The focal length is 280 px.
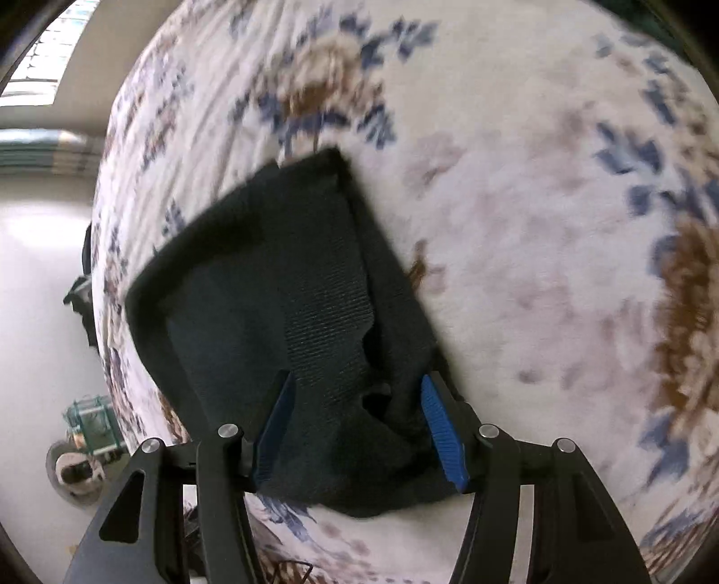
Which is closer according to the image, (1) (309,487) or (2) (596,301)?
(2) (596,301)

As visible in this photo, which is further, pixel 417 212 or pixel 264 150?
pixel 264 150

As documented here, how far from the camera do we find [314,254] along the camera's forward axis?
0.179 m

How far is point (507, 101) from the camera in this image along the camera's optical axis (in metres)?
0.127

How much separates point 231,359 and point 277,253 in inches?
3.80

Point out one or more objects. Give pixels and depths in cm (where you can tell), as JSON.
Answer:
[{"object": "fluffy floral blanket", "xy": [517, 234], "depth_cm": 13.9}, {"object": "window", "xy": [50, 59]}]

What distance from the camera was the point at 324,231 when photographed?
0.586 feet

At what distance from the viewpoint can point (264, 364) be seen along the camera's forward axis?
19.8 cm

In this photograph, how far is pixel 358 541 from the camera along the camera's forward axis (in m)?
0.211

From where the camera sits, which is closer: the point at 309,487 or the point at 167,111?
the point at 309,487

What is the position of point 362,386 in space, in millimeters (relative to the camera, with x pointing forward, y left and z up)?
(159, -2, -48)

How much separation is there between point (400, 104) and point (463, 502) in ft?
0.997

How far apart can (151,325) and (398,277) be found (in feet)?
0.875

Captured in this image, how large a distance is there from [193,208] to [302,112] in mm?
174

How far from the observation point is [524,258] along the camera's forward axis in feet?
0.457

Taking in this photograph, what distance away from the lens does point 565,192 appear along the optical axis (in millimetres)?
119

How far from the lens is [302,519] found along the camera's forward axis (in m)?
0.241

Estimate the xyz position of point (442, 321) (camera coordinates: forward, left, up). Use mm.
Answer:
(162, -50, -9)
